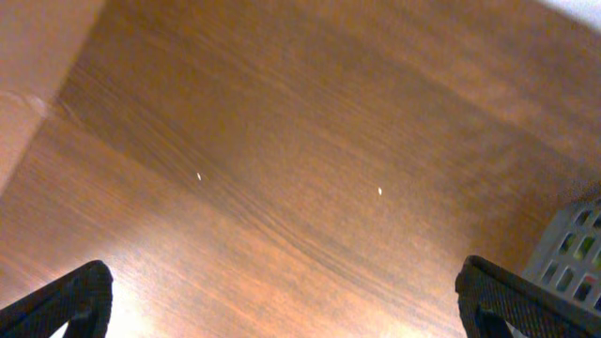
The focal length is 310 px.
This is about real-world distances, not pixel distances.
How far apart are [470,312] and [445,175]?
318 millimetres

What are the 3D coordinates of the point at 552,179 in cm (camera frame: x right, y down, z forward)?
(30.7, 1.2, 36.9)

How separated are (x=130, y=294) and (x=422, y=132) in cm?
42.7

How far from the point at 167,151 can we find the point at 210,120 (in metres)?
0.069

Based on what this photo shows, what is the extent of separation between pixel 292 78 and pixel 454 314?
358mm

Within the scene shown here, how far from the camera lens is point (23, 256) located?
1.319ft

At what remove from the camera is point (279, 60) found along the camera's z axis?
387 mm

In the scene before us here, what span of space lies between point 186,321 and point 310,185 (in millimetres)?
238

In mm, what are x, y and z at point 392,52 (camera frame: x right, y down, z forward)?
(114, -147, 380)

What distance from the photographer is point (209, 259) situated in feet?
1.279

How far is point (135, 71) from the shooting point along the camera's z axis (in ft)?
1.299

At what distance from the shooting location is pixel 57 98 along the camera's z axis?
401 mm

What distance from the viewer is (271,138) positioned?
387 mm

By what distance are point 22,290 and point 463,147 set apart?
60.3 centimetres

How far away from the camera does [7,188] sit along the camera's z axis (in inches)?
15.90

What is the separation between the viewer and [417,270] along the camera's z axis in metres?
0.377

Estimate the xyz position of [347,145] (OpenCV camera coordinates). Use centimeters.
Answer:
(5.7, -3.1, 38.2)

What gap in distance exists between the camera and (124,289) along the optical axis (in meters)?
0.395
